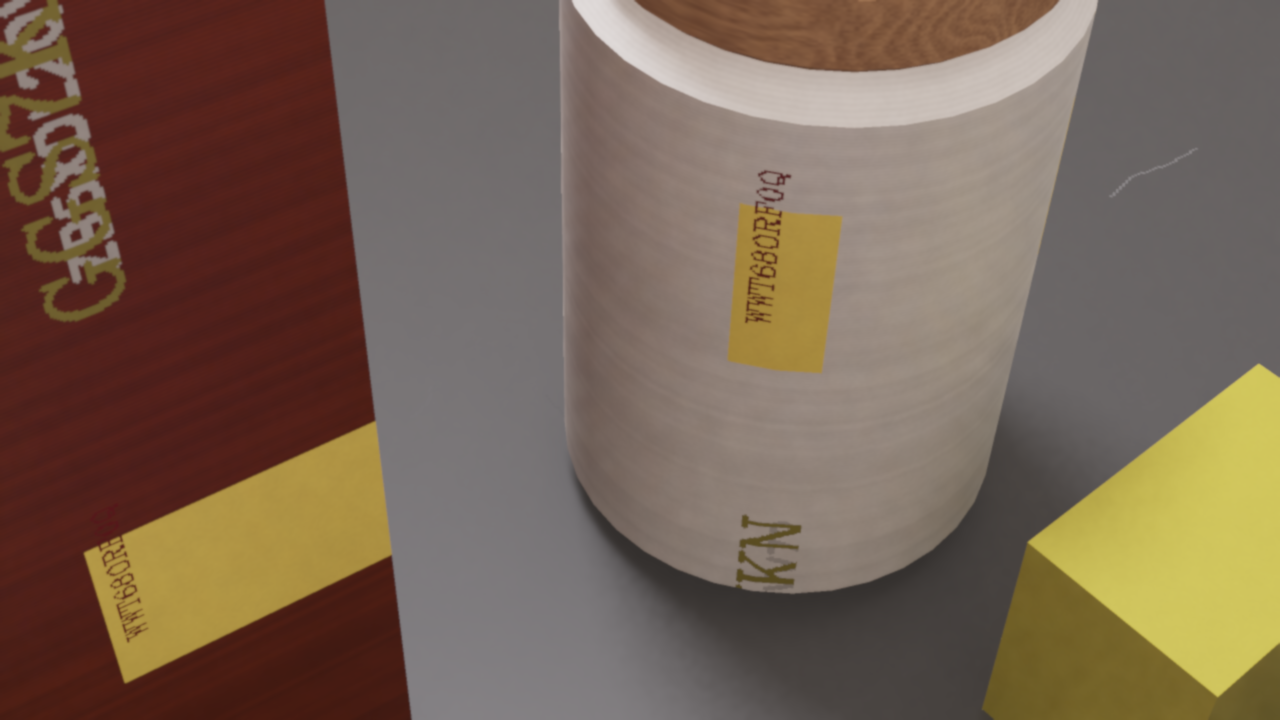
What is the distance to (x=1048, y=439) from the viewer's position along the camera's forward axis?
0.36 m

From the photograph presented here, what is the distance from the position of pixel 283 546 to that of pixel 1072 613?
0.12 m

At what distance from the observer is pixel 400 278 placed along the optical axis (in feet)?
1.27

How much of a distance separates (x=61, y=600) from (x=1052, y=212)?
233mm

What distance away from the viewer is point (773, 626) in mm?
332

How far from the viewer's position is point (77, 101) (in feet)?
0.64

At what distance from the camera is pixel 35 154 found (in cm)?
19.6

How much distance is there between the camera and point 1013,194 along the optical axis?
277 millimetres

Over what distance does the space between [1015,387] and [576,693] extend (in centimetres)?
10.7

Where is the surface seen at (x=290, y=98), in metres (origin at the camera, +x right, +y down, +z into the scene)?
(-0.037, -0.028, 0.210)

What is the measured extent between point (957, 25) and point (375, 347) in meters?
0.16

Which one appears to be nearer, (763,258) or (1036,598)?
(763,258)

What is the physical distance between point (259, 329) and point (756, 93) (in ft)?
0.24

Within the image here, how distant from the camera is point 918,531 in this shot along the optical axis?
0.33 metres

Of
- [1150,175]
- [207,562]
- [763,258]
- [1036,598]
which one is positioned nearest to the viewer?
[207,562]

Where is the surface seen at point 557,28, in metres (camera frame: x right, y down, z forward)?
(-0.019, -0.075, 0.441)

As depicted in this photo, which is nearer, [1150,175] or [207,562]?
[207,562]

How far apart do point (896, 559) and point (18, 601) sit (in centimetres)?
15.1

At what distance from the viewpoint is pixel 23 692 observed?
249 mm

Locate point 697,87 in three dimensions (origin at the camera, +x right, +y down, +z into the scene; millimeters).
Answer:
(8, -36, 257)

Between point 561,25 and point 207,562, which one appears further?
point 561,25

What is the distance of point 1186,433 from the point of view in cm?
30.4

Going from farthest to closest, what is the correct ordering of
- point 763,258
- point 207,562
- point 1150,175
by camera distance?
point 1150,175 → point 763,258 → point 207,562
